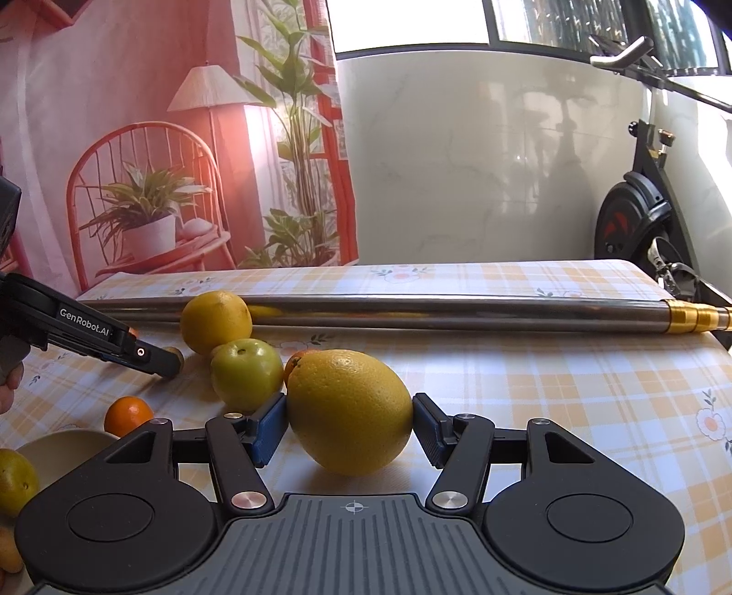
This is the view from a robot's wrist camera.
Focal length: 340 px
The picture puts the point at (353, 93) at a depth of 109.1 centimetres.
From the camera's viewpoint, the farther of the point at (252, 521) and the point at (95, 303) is the point at (95, 303).
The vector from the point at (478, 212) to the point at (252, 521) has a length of 136.2 centimetres.
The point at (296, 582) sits 3.8 centimetres from the camera.
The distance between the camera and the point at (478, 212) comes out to 122.5 centimetres.
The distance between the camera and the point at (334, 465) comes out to 11.9 centimetres.
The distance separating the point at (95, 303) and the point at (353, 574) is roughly 48.1 centimetres.
